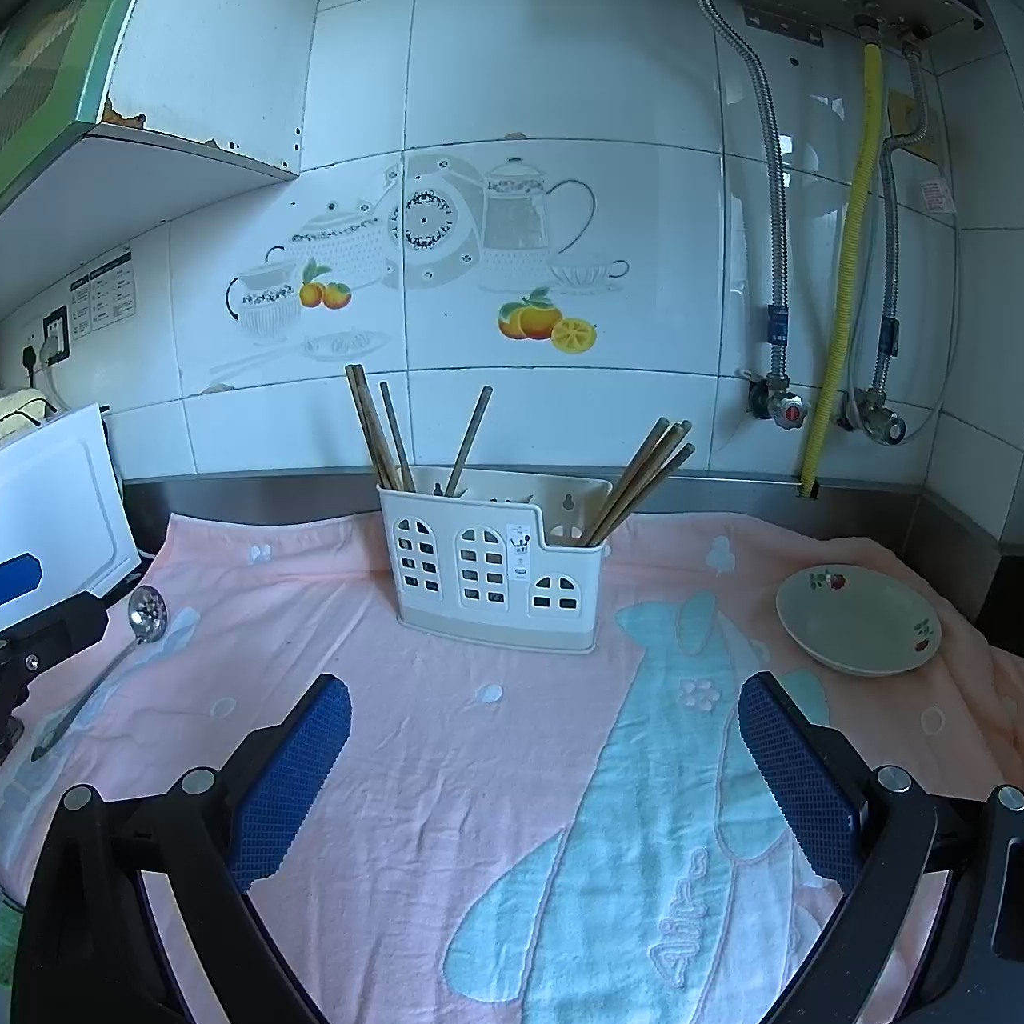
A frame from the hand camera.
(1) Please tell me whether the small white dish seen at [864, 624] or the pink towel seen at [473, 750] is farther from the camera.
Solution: The small white dish lies farther out.
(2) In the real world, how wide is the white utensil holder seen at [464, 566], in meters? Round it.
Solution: roughly 0.19 meters
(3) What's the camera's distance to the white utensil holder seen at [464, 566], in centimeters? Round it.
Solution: The depth is 41 centimeters.
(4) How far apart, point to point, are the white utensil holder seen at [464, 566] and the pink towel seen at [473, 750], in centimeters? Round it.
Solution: roughly 15 centimeters
